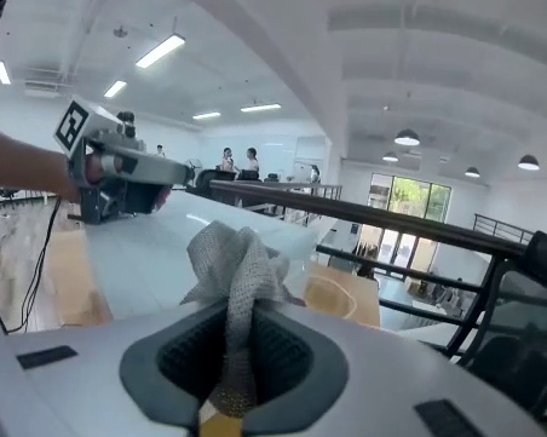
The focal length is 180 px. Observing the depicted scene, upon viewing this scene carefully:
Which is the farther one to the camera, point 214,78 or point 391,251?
point 391,251

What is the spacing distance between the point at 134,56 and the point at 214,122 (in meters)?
3.314

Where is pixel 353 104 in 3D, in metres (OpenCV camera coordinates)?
(2.207, -2.936, 4.227)

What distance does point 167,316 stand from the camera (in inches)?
2.73

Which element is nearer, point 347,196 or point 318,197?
point 318,197

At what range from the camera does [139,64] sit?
1946 millimetres

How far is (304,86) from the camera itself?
2.007 meters

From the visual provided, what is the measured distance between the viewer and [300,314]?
0.271 feet

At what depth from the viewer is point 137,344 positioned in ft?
0.158

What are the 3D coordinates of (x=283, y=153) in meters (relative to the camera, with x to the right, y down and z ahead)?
(0.342, -1.974, 5.368)

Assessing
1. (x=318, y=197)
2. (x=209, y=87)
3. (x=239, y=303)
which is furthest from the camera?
(x=209, y=87)

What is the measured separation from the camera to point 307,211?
0.898 metres

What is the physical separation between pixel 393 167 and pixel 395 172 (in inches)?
6.83

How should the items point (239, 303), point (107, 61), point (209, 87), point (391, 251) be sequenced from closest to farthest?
point (239, 303) → point (107, 61) → point (209, 87) → point (391, 251)

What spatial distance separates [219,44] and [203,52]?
452 millimetres

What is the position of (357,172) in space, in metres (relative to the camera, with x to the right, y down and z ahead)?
(3.039, -1.603, 6.283)

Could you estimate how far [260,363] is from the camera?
0.081m

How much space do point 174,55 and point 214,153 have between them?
3291 mm

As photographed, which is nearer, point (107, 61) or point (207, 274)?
point (207, 274)

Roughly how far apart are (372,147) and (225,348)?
705.3 cm

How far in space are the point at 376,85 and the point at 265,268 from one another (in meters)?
4.947

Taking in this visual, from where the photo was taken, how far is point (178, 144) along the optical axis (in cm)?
531.6

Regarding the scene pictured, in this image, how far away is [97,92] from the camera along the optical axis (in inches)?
117.88
